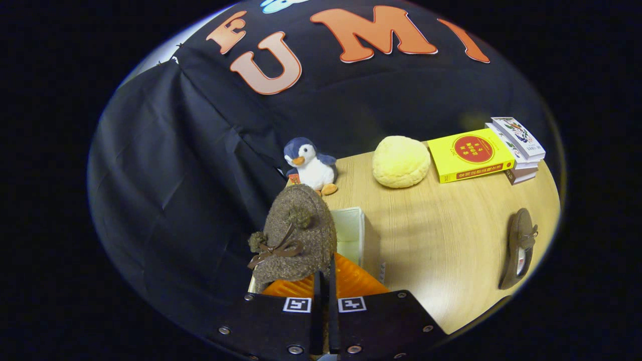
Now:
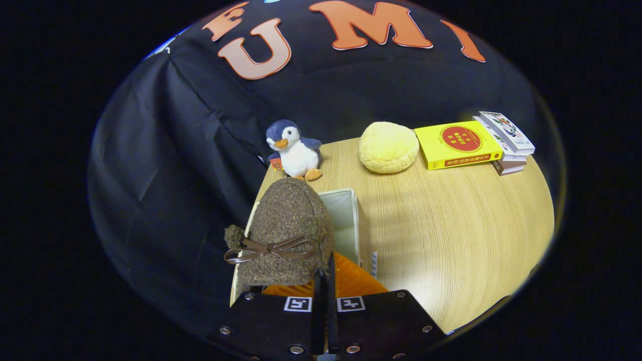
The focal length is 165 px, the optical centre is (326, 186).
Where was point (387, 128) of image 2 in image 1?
[399, 143]
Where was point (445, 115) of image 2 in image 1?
[457, 124]
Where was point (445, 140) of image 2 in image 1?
[457, 152]
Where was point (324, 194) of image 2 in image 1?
[336, 211]
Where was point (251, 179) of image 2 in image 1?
[271, 191]
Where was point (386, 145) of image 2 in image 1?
[397, 161]
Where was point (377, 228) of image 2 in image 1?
[387, 240]
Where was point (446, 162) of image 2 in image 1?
[458, 175]
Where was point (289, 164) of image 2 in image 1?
[306, 179]
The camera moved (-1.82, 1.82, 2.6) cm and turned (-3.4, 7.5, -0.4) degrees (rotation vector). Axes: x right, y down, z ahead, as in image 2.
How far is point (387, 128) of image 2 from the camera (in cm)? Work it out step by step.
In image 1: (399, 143)
Lens distortion: too large to triangulate
Depth ≈ 38.9 cm
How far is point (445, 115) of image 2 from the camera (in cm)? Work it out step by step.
In image 1: (457, 124)
Lens distortion: too large to triangulate
Depth ≈ 47.0 cm
